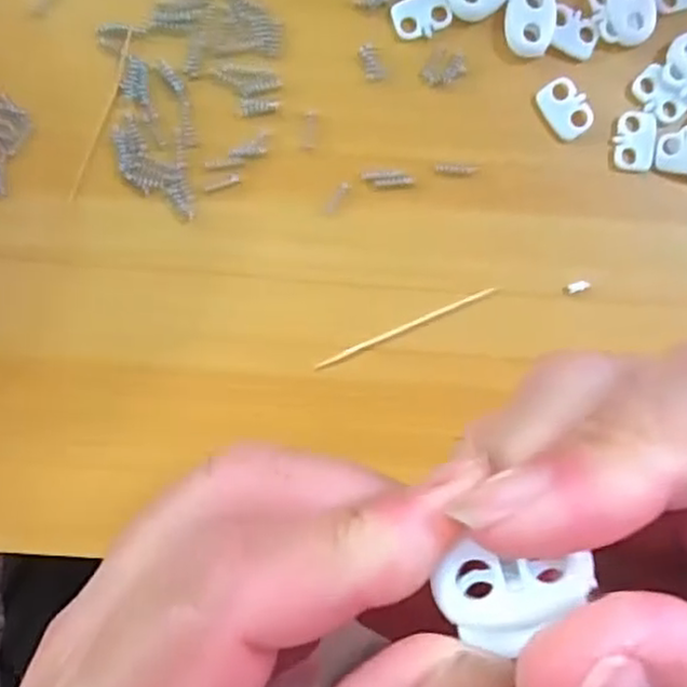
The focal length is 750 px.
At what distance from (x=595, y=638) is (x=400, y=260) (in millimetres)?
160

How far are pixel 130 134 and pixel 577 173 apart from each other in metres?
0.141

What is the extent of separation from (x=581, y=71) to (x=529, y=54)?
0.060 feet

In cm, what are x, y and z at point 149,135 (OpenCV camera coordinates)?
(-6.0, -6.5, 23.3)

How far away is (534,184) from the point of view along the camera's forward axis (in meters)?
0.235

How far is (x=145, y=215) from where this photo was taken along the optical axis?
23.5cm

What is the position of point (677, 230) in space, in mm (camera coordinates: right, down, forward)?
(107, -36, 235)

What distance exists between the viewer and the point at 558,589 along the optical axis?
0.331ft

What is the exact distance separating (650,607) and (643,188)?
171mm

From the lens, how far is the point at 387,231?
0.774 feet

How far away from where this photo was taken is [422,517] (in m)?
0.103

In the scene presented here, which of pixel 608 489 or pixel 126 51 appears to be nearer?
pixel 608 489

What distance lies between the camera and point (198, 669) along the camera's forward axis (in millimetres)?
98

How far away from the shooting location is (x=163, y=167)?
0.233 metres

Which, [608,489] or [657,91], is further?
[657,91]

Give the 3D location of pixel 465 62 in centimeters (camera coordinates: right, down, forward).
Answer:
(3.8, -8.8, 23.3)

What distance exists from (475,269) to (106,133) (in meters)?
0.124

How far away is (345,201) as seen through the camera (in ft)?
0.772

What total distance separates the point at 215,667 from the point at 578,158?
0.193m

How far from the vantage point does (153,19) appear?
0.234m
